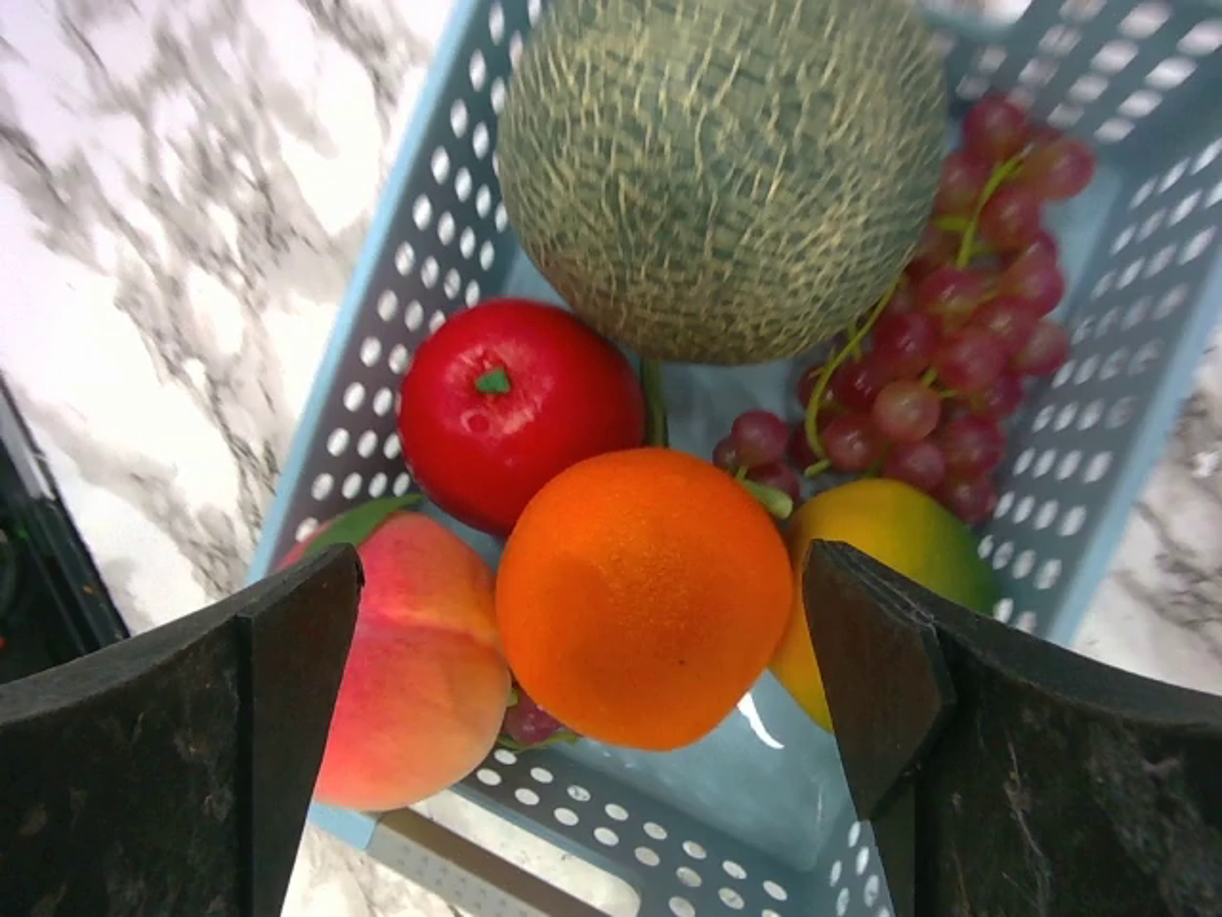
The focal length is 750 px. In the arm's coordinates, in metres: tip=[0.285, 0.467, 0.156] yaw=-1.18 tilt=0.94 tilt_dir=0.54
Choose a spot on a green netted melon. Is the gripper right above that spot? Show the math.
Green netted melon: at (718, 163)
Going straight down, the gripper lands at: (608, 545)
Gap right in the image: about 0.028 m
Gap up in the image: about 0.083 m
Image right, in the arm's axes = (cos(yaw), sin(yaw)) = (cos(-1.18), sin(-1.18)) = (0.381, -0.925)
Image up, in the arm's axes = (-sin(yaw), cos(yaw)) = (0.925, 0.381)
Move = gap right * image right + gap up * image up = 0.028 * (0.381, -0.925) + 0.083 * (0.925, 0.381) = (0.087, 0.006) m
Target = tip + move = (0.285, 0.467) + (0.087, 0.006) = (0.372, 0.473) m
Length of the move = sqrt(0.087^2 + 0.006^2) = 0.087 m
Lined up (within 0.02 m)? 0.087 >= 0.02, so no
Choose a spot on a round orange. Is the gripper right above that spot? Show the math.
Round orange: at (642, 577)
Going straight down, the gripper lands at: (608, 545)
Gap right in the image: about 0.008 m
Gap up in the image: about -0.008 m
Image right, in the arm's axes = (cos(yaw), sin(yaw)) = (cos(-1.18), sin(-1.18)) = (0.381, -0.925)
Image up, in the arm's axes = (-sin(yaw), cos(yaw)) = (0.925, 0.381)
Move = gap right * image right + gap up * image up = 0.008 * (0.381, -0.925) + (-0.008) * (0.925, 0.381) = (-0.004, -0.010) m
Target = tip + move = (0.285, 0.467) + (-0.004, -0.010) = (0.281, 0.457) m
Length of the move = sqrt((-0.004)^2 + (-0.010)^2) = 0.011 m
Lined up (within 0.02 m)? 0.011 < 0.02, so yes
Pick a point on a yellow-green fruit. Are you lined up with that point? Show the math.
Yellow-green fruit: at (888, 520)
Going straight down, the gripper lands at: (608, 545)
Gap right in the image: about 0.069 m
Gap up in the image: about 0.004 m
Image right, in the arm's axes = (cos(yaw), sin(yaw)) = (cos(-1.18), sin(-1.18)) = (0.381, -0.925)
Image up, in the arm's axes = (-sin(yaw), cos(yaw)) = (0.925, 0.381)
Move = gap right * image right + gap up * image up = 0.069 * (0.381, -0.925) + 0.004 * (0.925, 0.381) = (0.030, -0.062) m
Target = tip + move = (0.285, 0.467) + (0.030, -0.062) = (0.315, 0.405) m
Length of the move = sqrt(0.030^2 + (-0.062)^2) = 0.069 m
Lined up (within 0.02 m)? 0.069 >= 0.02, so no
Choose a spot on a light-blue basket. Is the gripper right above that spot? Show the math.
Light-blue basket: at (736, 822)
Going straight down, the gripper lands at: (608, 545)
Gap right in the image: about 0.025 m
Gap up in the image: about -0.109 m
Image right, in the arm's axes = (cos(yaw), sin(yaw)) = (cos(-1.18), sin(-1.18)) = (0.381, -0.925)
Image up, in the arm's axes = (-sin(yaw), cos(yaw)) = (0.925, 0.381)
Move = gap right * image right + gap up * image up = 0.025 * (0.381, -0.925) + (-0.109) * (0.925, 0.381) = (-0.091, -0.065) m
Target = tip + move = (0.285, 0.467) + (-0.091, -0.065) = (0.194, 0.402) m
Length of the move = sqrt((-0.091)^2 + (-0.065)^2) = 0.112 m
Lined up (within 0.02 m)? 0.112 >= 0.02, so no
